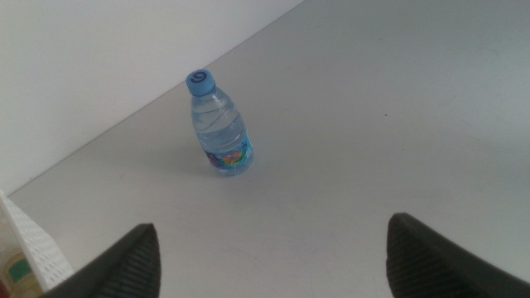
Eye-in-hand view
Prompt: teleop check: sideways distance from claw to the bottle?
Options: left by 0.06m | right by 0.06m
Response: left by 0.06m

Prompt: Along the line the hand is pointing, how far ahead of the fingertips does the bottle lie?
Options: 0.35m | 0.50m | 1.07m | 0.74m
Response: 0.35m

